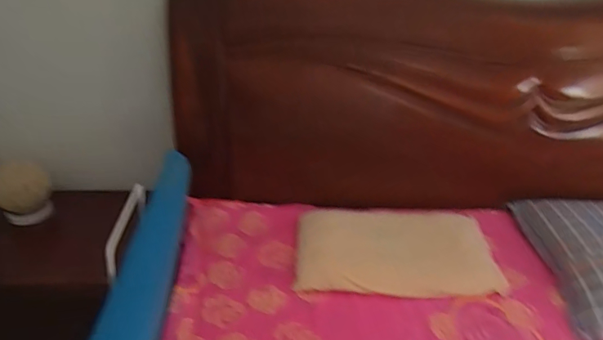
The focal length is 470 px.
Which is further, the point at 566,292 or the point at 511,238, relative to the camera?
the point at 511,238

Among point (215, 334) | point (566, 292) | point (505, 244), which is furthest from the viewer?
point (505, 244)

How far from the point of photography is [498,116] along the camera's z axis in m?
1.245

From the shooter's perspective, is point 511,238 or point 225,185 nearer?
point 511,238

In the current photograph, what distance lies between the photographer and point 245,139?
1.417 meters

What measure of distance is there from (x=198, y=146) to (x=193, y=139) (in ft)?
0.095

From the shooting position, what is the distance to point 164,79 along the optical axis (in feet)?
4.611

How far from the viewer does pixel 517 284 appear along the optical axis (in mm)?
1122

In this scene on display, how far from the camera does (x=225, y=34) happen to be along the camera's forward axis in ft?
3.886

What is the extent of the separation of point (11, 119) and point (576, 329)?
67.48 inches

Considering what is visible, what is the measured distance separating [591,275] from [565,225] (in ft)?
0.491

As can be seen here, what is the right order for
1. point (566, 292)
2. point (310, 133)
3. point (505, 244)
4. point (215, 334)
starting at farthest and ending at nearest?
point (310, 133) > point (505, 244) > point (566, 292) > point (215, 334)

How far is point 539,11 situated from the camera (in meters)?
1.158

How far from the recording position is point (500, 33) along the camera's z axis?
1.171m

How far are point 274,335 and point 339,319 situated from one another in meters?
0.142

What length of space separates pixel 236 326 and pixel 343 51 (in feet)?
2.316

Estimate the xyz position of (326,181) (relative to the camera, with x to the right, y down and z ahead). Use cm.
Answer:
(7.6, 3.4, 142.3)

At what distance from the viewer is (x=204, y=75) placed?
1.338m

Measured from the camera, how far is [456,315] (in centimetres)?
102.9

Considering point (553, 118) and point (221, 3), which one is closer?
point (221, 3)

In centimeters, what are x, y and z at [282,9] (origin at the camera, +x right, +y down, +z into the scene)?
(-4.5, -37.2, 108.5)

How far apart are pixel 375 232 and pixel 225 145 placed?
0.544 meters

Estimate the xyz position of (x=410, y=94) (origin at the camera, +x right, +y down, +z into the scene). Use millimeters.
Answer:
(296, -205, 1268)
